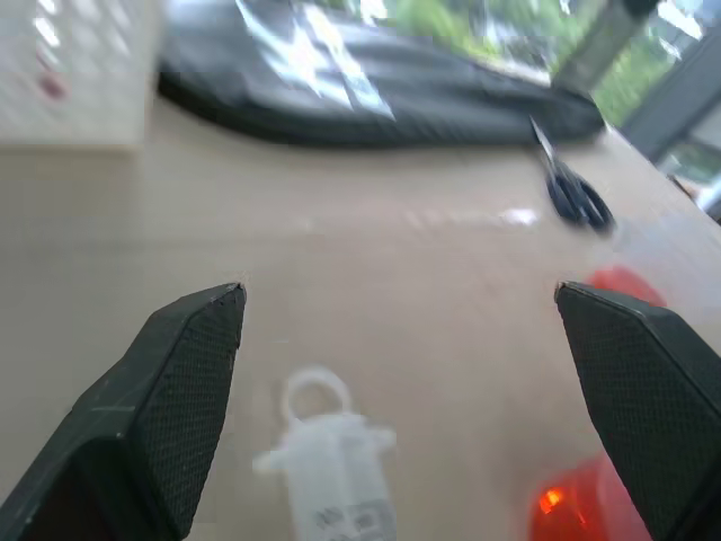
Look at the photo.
In the actual world, the surface at 540,156 is how far from the surface at 611,225 (cm)?
10.3 centimetres
The surface at 104,68 closer than 10 centimetres to the lens? (yes/no)
No
Say the depth of the surface at 540,156. In cm, please.
47.6 centimetres
